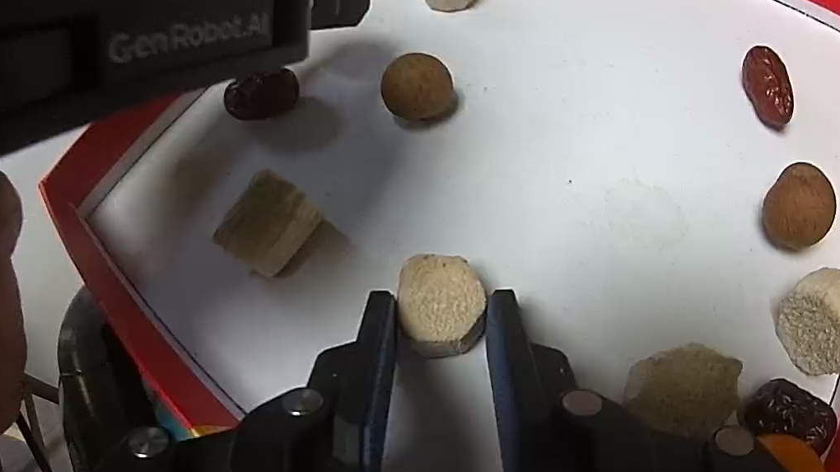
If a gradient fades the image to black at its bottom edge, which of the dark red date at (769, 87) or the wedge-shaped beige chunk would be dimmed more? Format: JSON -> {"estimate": "the wedge-shaped beige chunk"}
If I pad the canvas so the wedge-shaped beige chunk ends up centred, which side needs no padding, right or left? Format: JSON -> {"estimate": "right"}
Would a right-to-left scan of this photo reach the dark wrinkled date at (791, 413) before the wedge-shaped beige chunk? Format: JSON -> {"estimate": "yes"}
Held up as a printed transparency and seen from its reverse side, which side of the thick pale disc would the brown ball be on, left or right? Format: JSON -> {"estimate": "right"}
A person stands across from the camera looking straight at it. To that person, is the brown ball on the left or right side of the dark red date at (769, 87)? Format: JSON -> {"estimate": "right"}
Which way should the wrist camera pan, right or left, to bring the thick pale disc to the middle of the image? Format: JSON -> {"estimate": "right"}
